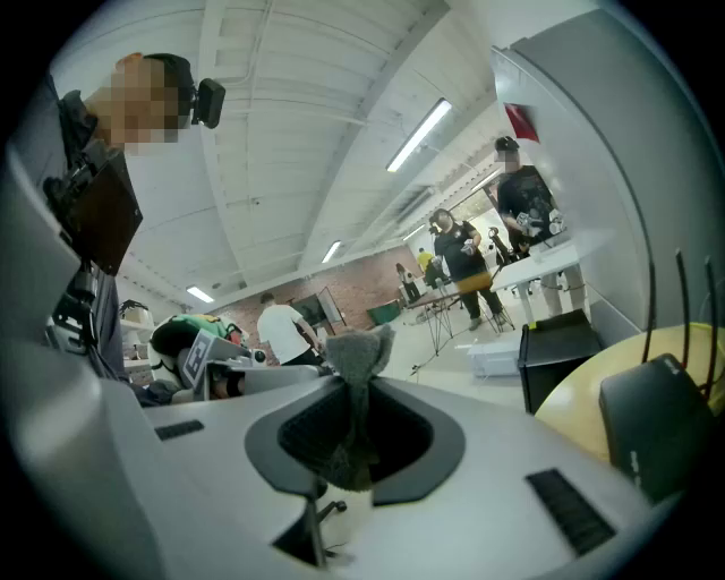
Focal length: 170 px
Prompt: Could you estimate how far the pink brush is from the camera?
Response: Not in frame.

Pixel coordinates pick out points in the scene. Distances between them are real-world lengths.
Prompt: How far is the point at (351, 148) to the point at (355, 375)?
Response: 2.47 m.

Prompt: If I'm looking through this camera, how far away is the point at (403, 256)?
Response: 5.06 m.

